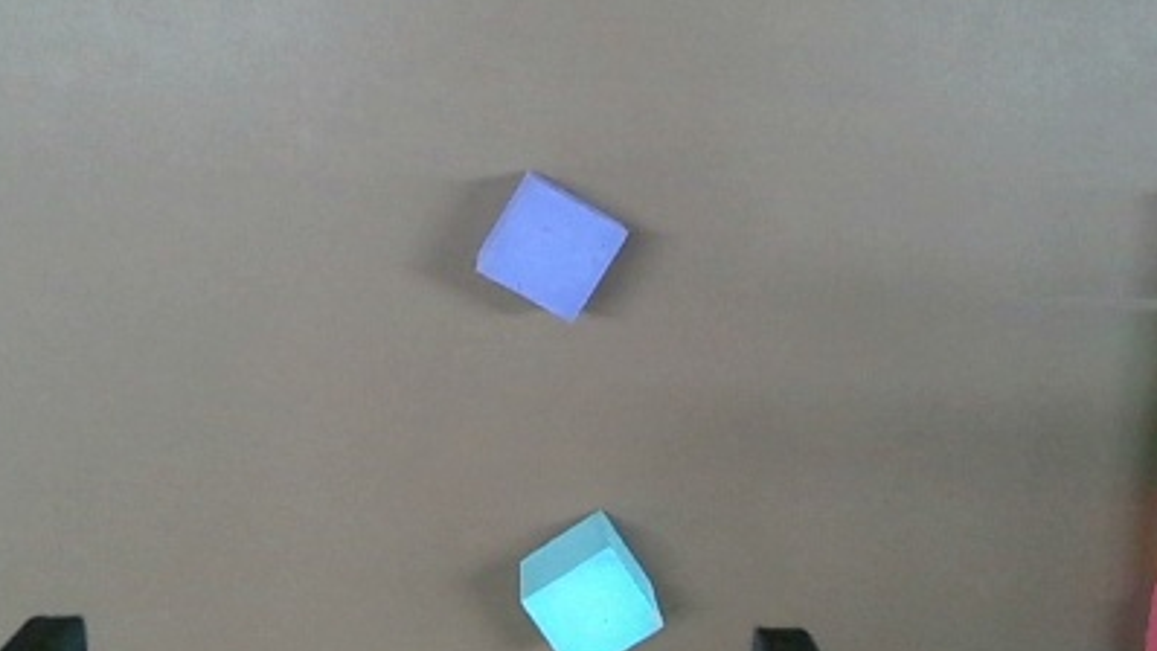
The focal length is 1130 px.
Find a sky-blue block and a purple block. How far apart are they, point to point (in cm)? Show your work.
Sky-blue block: pixel (591, 600), depth ~ 64.6 cm
Purple block: pixel (547, 251), depth ~ 61.6 cm
Difference in the image plane ~ 20.2 cm
Depth difference = 64.6 - 61.6 = 3.0 cm
Straight-line distance = sqrt(difference in the image plane**2 + depth difference**2) = sqrt(20.2**2 + 3.0**2) = 20.4 cm
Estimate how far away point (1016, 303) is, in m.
0.681
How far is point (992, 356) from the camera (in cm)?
68.5
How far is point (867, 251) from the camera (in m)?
0.676
